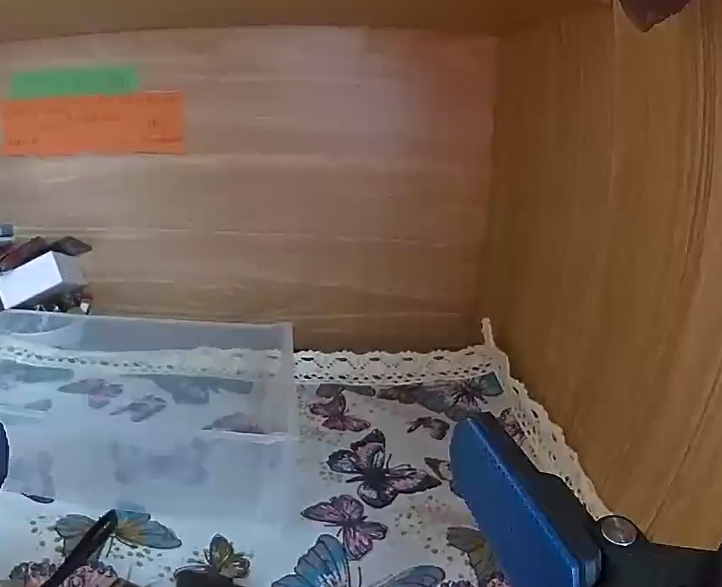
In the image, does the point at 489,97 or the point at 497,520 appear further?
the point at 489,97

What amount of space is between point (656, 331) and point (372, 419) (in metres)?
0.25

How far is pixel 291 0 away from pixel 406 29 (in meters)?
0.17

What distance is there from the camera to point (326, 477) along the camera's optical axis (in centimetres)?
36.0

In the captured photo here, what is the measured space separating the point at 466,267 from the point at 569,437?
25.1cm

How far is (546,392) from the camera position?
41.0cm

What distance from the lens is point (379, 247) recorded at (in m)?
0.56

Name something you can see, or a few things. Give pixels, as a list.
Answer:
- wooden wall [711,305]

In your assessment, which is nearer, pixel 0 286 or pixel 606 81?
pixel 606 81

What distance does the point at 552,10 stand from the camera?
0.34 metres

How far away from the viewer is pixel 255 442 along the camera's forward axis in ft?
0.92

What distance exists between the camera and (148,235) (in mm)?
516

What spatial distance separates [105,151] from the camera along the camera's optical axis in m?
0.48

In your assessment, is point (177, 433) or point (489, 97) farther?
point (489, 97)

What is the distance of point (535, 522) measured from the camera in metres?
0.08

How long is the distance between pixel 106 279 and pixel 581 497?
501 millimetres

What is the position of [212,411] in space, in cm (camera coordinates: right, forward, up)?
(-12.2, 42.3, -10.1)

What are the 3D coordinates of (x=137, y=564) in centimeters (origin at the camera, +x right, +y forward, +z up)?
(-12.0, 25.6, -16.0)
